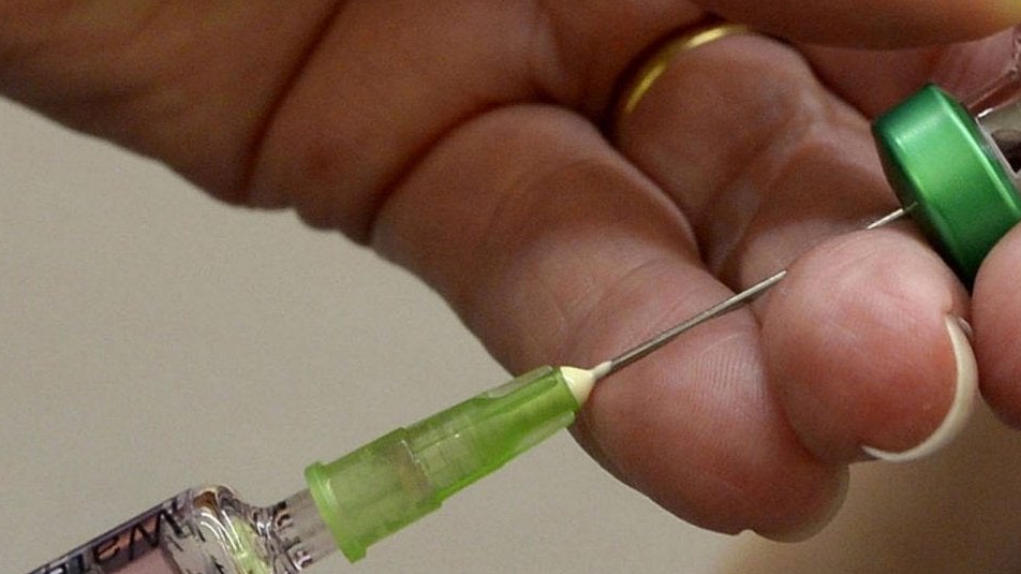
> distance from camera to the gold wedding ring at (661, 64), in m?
0.214 m.
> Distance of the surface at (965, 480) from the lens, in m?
0.262 m.
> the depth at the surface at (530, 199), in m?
0.203 m.
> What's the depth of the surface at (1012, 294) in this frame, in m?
0.168 m.
